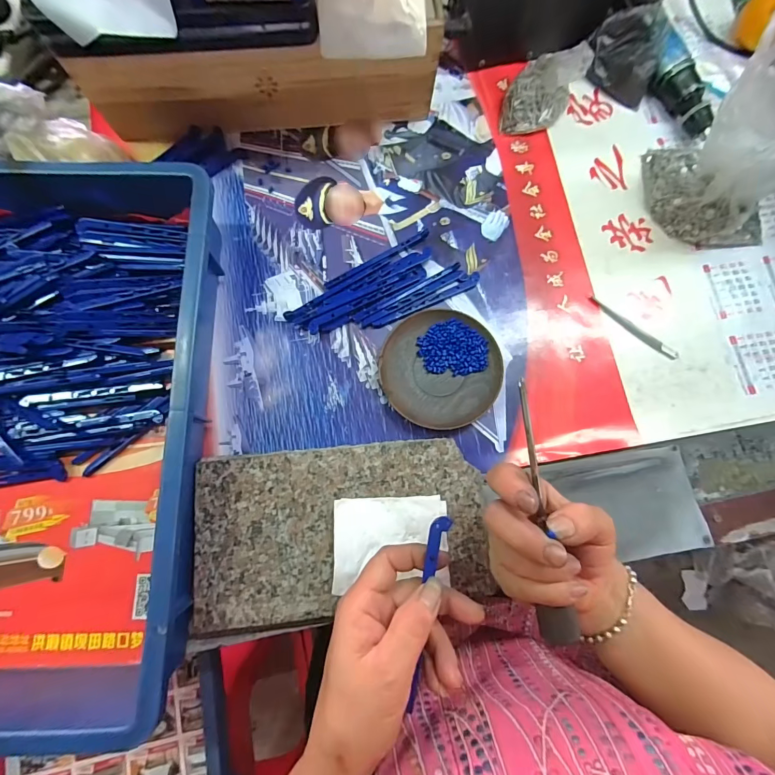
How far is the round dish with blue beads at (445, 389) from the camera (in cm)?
36.8
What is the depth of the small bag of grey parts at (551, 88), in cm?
41.1
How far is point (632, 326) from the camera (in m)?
0.386
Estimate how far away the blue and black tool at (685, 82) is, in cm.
42.2
